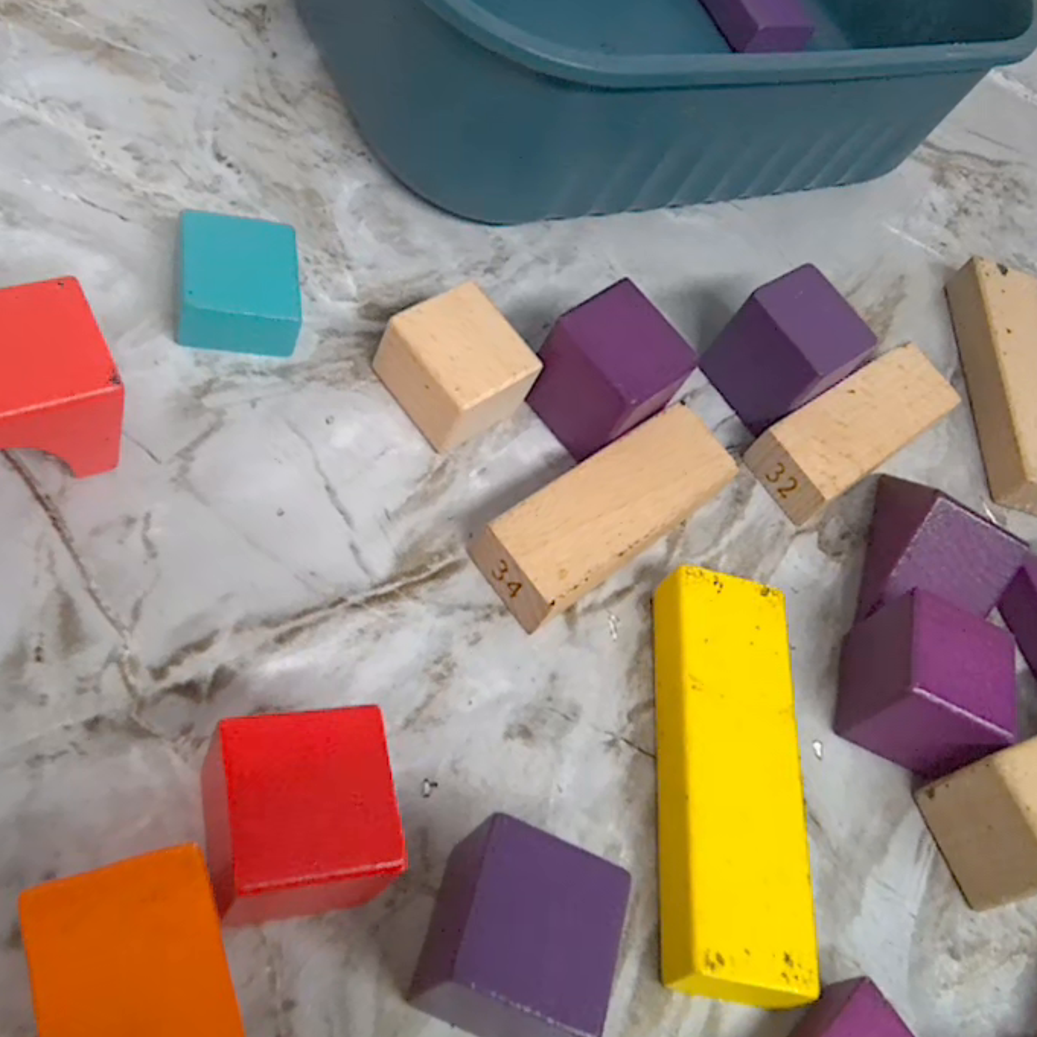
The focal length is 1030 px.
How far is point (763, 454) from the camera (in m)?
0.28
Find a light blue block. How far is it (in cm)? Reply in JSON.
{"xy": [232, 255], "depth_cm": 24.2}
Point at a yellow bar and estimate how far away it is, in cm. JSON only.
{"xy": [739, 883], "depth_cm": 21.1}
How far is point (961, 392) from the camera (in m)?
0.33
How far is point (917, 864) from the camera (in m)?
0.24
